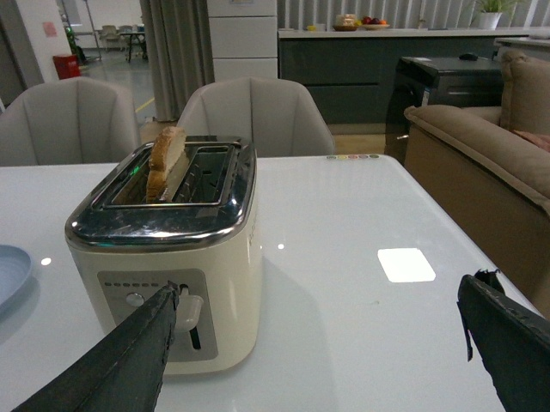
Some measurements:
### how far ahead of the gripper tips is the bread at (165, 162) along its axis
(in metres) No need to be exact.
0.24 m.

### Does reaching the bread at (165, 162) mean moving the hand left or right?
Should be left.

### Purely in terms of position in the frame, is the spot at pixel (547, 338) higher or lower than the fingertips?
The spot at pixel (547, 338) is lower in the frame.

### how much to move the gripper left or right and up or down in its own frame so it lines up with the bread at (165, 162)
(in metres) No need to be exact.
The gripper should go 0.12 m left and 0.06 m down.

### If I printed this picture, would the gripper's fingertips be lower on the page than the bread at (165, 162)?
Yes.

